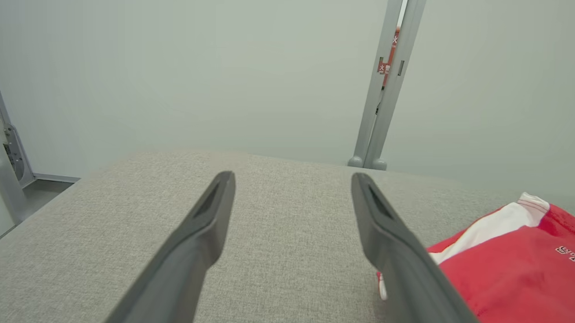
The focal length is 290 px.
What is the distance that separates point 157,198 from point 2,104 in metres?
0.812

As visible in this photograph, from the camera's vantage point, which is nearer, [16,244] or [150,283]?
[150,283]

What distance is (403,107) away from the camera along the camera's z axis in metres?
0.710

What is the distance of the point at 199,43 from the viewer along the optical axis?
2.192 ft

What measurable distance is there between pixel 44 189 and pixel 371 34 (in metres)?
1.057

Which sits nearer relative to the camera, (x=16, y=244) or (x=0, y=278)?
(x=0, y=278)

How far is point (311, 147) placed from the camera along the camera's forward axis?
30.71 inches

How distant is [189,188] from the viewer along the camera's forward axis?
0.358m

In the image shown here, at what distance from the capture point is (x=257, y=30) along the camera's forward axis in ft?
2.126

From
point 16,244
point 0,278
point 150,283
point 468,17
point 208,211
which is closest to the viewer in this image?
point 150,283

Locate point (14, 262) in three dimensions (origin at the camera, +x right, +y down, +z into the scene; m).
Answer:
(-0.252, 0.093, 0.246)

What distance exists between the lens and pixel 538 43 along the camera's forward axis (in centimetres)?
61.8

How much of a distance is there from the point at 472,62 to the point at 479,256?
0.578 metres

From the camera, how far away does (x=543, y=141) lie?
723 millimetres

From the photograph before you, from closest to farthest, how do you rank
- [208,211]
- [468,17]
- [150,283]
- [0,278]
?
[150,283] → [208,211] → [0,278] → [468,17]

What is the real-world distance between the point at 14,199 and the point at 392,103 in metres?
0.944

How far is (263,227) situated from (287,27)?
50.6 cm

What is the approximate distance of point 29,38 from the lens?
677 mm

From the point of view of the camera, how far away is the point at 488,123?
711 mm

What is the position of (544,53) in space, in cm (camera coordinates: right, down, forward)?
(58.3, -24.7, 62.7)

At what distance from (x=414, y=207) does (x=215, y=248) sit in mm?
333

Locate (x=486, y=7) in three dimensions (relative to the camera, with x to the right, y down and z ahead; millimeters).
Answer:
(425, -329, 595)
